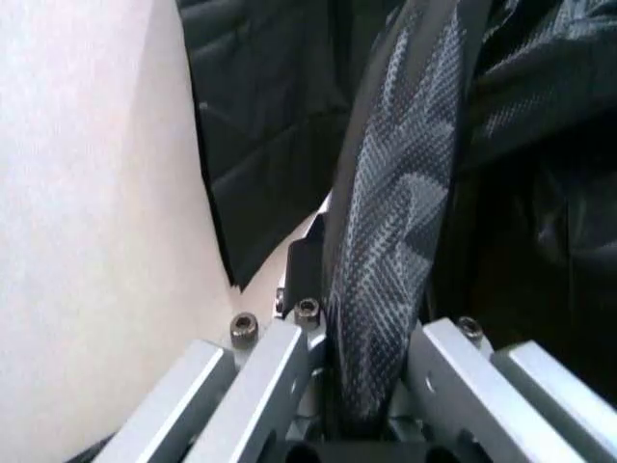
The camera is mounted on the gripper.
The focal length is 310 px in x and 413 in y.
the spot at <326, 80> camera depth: 39.3 centimetres
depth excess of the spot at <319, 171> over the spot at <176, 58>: 12.9 centimetres
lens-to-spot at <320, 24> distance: 36.1 centimetres
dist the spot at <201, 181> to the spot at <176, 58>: 10.7 centimetres
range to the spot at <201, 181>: 37.9 centimetres
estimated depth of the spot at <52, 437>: 39.9 centimetres
